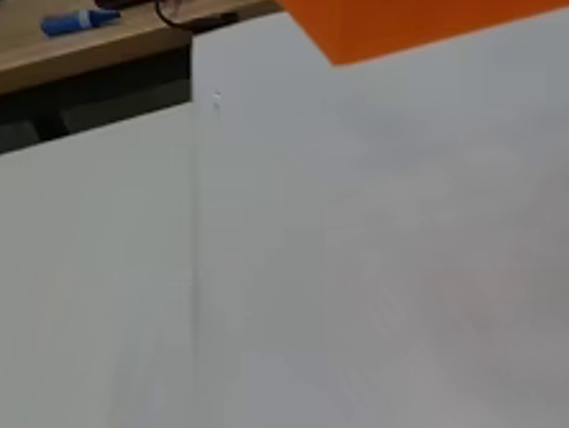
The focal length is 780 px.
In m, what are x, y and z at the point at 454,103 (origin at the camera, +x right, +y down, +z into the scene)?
(0.089, -0.058, 0.417)

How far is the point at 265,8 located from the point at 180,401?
0.739 metres

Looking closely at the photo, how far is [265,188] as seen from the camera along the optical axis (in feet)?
1.299

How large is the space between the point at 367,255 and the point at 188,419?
0.105 m

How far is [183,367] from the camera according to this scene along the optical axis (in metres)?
0.308

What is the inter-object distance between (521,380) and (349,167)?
15.7 centimetres

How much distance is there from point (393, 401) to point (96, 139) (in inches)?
11.38

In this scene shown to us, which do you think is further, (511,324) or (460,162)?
(460,162)

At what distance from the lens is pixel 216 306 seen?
0.332m

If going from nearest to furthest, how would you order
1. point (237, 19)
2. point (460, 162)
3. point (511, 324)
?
point (511, 324) → point (460, 162) → point (237, 19)

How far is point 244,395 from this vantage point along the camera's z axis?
0.942ft

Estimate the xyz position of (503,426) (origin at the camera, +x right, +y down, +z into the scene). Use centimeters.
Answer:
(7.0, 6.8, 25.1)

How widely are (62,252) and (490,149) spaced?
0.217 metres

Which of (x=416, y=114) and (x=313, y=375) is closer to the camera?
(x=313, y=375)

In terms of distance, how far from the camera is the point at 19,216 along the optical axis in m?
0.433

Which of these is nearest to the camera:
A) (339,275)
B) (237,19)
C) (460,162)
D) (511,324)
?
(511,324)

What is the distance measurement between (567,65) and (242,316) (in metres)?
0.226

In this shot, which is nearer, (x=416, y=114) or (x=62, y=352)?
(x=62, y=352)

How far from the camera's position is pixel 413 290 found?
310mm

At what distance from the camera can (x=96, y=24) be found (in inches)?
39.94

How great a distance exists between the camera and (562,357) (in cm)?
26.8

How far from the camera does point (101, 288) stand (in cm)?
36.2

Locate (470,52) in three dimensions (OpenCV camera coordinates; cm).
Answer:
(10.6, -9.2, 45.7)
